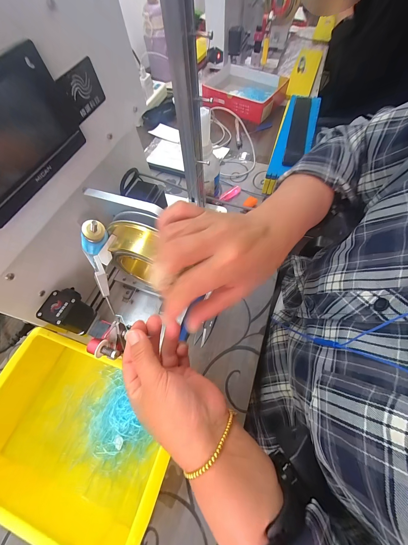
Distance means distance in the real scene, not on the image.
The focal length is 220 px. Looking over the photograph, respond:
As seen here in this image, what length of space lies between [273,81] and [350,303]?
2.495ft

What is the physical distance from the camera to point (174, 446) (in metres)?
0.176

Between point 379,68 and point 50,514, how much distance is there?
1153 millimetres

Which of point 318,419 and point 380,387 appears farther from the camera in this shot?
point 318,419

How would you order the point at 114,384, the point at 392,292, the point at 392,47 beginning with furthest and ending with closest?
1. the point at 392,47
2. the point at 114,384
3. the point at 392,292

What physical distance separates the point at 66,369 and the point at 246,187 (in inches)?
20.30

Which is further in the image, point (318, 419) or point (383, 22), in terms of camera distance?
point (383, 22)

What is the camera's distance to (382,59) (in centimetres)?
60.0

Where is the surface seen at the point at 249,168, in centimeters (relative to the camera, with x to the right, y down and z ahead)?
(11.6, -26.5, 55.4)

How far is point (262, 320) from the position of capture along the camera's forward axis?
15.05 inches

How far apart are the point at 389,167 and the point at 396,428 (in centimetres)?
25.1

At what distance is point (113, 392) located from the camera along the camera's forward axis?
315mm

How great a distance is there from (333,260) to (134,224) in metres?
0.230

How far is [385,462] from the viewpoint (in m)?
0.135

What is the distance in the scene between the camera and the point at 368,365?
0.180m

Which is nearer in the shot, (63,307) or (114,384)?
(63,307)

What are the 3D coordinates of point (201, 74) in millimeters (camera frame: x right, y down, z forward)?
(-9, -687, 753)

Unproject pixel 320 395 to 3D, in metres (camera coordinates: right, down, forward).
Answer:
(0.107, 0.113, 0.199)

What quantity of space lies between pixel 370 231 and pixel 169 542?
0.429 meters

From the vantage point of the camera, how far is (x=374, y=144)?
0.252m

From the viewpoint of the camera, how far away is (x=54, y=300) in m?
0.293

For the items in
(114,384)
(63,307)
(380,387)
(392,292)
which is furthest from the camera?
(114,384)

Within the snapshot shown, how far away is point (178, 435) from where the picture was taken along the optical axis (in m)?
0.174
